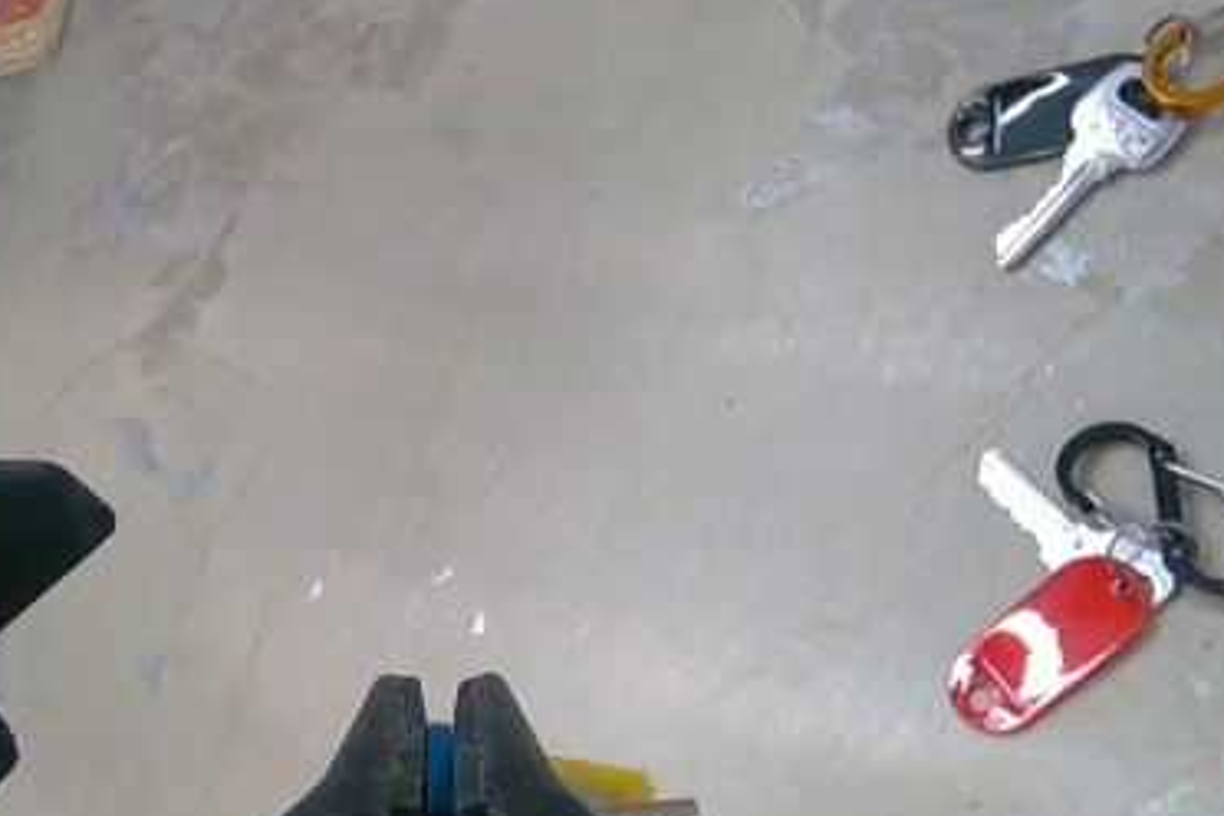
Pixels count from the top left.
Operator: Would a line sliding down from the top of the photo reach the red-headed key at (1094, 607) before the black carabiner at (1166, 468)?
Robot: no
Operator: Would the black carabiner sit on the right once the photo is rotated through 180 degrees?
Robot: no
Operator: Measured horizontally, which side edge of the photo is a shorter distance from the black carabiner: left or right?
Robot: right
